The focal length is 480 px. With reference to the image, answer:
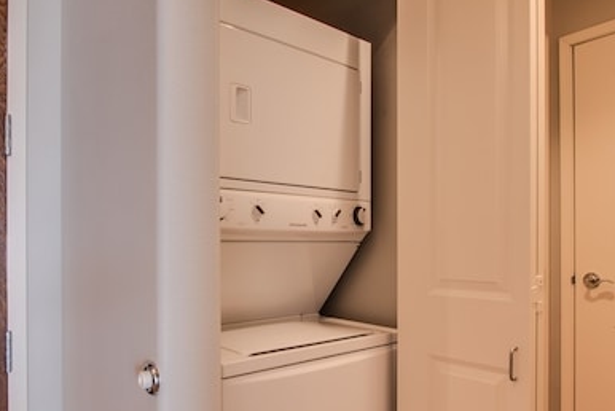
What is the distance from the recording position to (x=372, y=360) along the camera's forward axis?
154 cm

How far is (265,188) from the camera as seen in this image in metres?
1.53

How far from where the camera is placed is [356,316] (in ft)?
6.22

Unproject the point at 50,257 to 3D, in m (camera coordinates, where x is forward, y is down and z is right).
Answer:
(1.49, 0.17, -0.80)

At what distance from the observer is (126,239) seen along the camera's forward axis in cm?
107

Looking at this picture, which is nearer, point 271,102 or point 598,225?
point 271,102

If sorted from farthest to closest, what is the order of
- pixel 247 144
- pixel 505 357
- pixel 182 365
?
pixel 247 144 > pixel 505 357 > pixel 182 365

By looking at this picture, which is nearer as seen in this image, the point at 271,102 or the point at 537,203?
the point at 537,203

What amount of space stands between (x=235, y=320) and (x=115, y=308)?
0.60m

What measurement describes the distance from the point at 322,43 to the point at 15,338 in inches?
53.9

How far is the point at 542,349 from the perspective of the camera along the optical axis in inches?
53.6

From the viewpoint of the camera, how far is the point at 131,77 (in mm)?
1084

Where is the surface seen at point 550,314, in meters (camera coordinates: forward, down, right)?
(2.39, 0.56, 1.24)

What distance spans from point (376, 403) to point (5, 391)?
1.15m

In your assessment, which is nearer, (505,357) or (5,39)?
(505,357)

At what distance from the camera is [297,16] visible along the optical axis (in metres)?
1.65

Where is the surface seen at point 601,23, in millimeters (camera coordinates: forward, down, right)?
(2367, -854, 1397)

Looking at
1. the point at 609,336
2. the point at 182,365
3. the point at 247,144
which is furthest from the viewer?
the point at 609,336

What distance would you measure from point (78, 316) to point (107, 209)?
1.30ft

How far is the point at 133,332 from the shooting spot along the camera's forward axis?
1042mm

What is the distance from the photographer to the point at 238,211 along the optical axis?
1448 millimetres

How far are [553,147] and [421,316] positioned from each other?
147 centimetres

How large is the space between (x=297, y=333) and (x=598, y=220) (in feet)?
5.38
